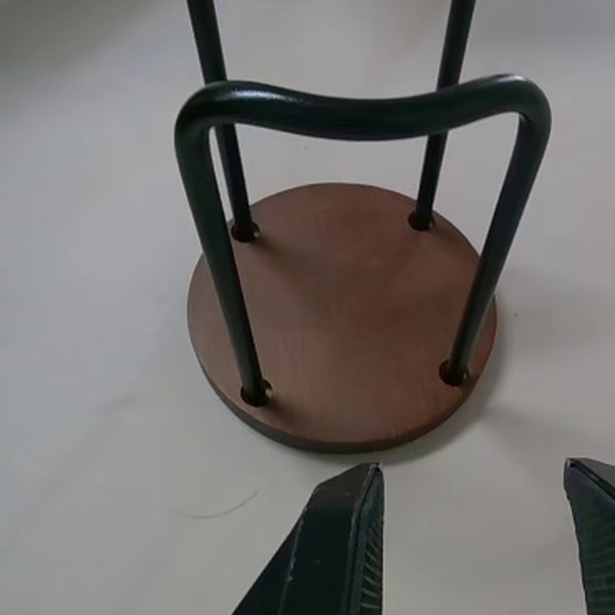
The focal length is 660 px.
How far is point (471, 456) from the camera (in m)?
0.21
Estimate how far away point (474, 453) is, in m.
0.21
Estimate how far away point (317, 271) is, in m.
0.22
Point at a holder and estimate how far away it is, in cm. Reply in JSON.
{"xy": [352, 276], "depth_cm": 22.5}
